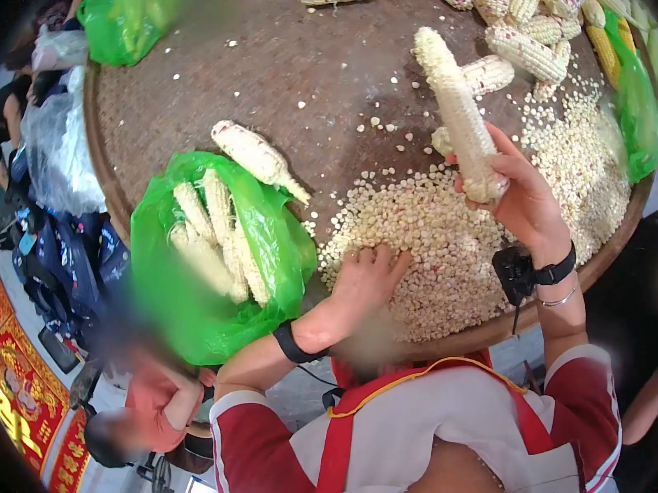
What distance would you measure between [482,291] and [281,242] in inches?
13.43

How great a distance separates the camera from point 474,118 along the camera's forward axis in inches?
6.45

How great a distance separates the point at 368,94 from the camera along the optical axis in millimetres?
286

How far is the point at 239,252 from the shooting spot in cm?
34.5

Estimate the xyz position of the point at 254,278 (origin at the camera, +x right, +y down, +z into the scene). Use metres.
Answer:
(-0.109, 0.048, 0.358)

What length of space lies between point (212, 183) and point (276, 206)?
0.12 metres

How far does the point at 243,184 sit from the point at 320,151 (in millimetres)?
116

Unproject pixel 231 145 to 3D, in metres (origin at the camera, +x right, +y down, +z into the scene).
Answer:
(-0.135, -0.138, 0.308)

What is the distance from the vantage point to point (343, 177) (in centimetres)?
34.7

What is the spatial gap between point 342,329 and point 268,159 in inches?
9.21

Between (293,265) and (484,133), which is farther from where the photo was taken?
(293,265)

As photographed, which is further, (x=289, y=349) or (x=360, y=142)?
(x=360, y=142)

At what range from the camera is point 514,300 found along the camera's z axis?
23.6 centimetres

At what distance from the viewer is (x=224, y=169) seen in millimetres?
301

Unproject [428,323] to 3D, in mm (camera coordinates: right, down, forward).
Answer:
(175, 137, 408)

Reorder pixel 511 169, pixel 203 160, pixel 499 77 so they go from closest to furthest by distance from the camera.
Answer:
pixel 511 169 < pixel 499 77 < pixel 203 160

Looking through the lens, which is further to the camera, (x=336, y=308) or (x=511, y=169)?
(x=336, y=308)

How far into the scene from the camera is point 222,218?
36.6cm

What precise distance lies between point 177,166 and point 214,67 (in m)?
0.17

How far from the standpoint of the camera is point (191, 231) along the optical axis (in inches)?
14.61

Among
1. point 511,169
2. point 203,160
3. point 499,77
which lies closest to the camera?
point 511,169

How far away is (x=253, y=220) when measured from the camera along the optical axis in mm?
301

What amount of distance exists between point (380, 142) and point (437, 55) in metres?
0.16
